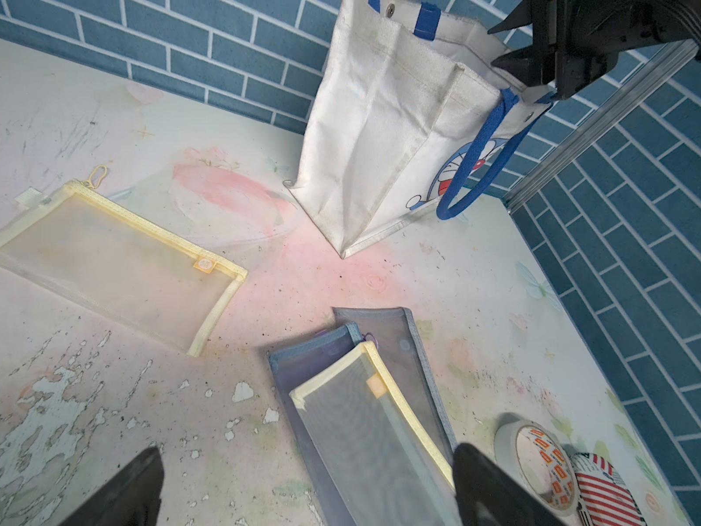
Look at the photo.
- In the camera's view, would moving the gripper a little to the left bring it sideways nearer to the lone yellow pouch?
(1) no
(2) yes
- (2) yes
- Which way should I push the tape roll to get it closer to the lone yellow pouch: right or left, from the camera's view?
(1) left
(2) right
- (1) left
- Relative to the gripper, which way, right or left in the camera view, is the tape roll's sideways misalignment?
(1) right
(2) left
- (1) right
